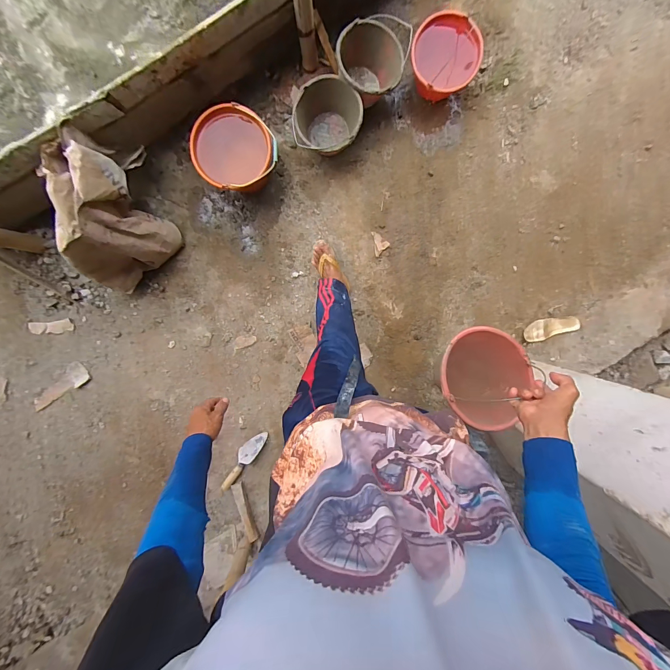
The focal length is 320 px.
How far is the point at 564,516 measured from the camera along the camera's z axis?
429mm

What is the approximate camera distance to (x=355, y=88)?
1129 mm

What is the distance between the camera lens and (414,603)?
0.651 feet

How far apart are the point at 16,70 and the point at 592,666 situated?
2.083 meters

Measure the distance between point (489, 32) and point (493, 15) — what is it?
6.2 centimetres

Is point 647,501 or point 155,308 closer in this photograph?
point 647,501

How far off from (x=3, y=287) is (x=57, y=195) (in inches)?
26.89

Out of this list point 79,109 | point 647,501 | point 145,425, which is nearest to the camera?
point 647,501

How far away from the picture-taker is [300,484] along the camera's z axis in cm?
44.1

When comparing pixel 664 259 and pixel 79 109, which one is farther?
pixel 664 259

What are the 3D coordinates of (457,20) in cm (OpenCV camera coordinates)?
(42.1, -107.8, 109.2)

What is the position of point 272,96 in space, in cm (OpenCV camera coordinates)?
(-24.1, -92.7, 123.9)

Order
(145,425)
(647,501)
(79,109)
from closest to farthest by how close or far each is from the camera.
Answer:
(647,501)
(79,109)
(145,425)

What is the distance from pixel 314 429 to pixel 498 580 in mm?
293

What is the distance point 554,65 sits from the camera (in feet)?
4.071

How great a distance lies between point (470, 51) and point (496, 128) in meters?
0.283

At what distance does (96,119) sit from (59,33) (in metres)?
0.564

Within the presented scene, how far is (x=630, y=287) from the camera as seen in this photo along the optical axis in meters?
1.322

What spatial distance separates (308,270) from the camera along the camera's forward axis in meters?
1.336

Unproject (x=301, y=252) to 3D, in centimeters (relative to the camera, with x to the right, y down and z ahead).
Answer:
(-14.1, -34.4, 132.8)

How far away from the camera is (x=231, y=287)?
1335 millimetres

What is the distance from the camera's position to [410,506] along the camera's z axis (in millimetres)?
316

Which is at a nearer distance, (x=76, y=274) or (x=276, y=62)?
(x=276, y=62)
